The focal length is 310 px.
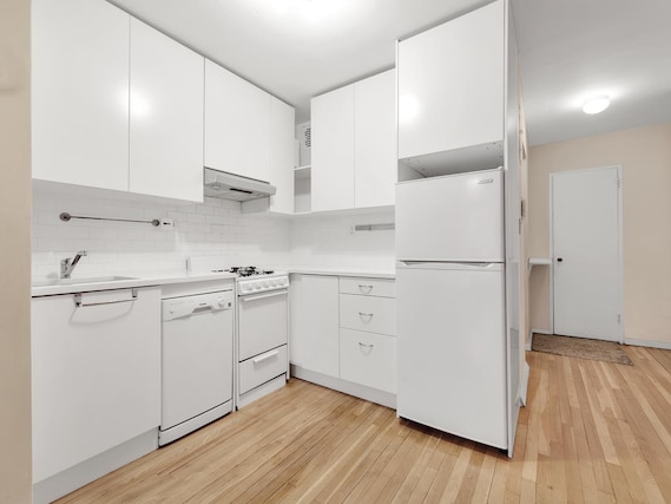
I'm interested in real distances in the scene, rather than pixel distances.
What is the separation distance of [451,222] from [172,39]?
2143 millimetres

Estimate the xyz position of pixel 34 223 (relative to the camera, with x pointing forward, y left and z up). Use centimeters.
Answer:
(166, 164, 15)

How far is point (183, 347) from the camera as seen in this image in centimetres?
183

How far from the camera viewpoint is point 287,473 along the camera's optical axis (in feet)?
5.06

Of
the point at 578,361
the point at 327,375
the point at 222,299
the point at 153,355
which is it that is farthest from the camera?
the point at 578,361

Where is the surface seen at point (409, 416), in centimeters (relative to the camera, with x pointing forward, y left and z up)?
(193, -47, -104)

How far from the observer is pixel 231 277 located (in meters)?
2.12

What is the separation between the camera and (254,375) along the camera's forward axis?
226 centimetres

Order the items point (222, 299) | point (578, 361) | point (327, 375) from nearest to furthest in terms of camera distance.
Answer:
point (222, 299)
point (327, 375)
point (578, 361)

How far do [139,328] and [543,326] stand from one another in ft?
15.0

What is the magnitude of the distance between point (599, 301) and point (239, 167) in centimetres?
441

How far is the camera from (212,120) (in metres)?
2.24

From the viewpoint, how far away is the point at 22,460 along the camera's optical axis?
54 cm

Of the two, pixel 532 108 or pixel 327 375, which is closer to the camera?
pixel 327 375

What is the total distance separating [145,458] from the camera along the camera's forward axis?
165 cm

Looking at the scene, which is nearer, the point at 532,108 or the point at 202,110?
the point at 202,110

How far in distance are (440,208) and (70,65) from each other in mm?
2098

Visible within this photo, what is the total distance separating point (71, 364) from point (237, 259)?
151cm

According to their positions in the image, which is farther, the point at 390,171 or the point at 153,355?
the point at 390,171

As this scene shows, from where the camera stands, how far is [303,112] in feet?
10.2

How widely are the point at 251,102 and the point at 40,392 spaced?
2.28 meters

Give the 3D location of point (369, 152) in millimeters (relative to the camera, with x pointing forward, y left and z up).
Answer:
(2426, -270, 785)

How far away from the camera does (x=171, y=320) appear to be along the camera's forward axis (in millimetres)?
1779
